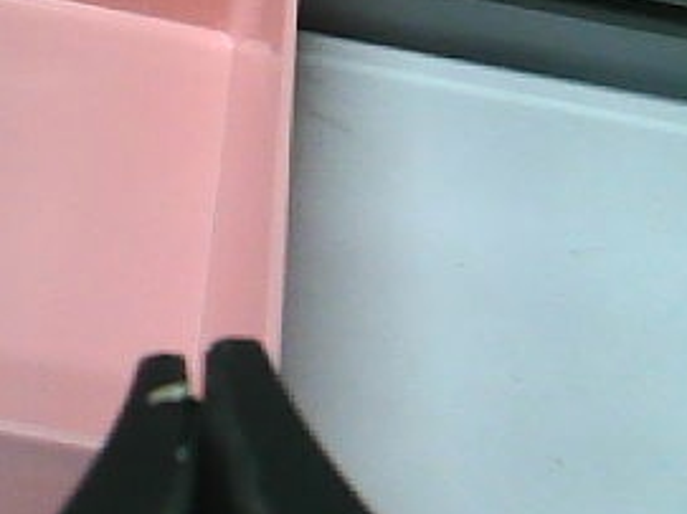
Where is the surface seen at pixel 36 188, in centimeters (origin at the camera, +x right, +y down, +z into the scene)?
(-11.6, -2.5, 46.5)

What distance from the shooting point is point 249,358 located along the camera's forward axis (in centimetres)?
11.2

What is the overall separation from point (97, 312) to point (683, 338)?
227mm

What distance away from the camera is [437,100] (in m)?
0.58

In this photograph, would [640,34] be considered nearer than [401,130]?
No

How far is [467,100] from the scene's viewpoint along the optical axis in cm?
58.5

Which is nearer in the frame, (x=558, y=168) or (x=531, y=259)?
(x=531, y=259)

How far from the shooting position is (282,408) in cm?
10.2

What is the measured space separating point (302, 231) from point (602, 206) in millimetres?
140

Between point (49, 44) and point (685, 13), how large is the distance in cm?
29.8

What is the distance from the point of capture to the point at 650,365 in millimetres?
492

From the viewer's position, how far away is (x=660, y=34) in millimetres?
597

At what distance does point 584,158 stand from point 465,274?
0.11 m

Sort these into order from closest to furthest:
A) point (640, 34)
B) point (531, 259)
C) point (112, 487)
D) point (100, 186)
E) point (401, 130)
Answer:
1. point (112, 487)
2. point (100, 186)
3. point (531, 259)
4. point (401, 130)
5. point (640, 34)

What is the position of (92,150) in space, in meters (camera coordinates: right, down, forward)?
(-0.099, -0.041, 0.488)

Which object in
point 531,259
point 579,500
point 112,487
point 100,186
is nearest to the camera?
point 112,487

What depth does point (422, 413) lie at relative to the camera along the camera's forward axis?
0.45 m

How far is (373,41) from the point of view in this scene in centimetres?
59.8

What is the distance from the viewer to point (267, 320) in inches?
12.13

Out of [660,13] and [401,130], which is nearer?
[401,130]

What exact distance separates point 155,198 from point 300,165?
0.07m

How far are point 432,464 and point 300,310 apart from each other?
0.240ft

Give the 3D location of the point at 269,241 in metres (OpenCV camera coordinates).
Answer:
(-0.019, -0.004, 0.332)
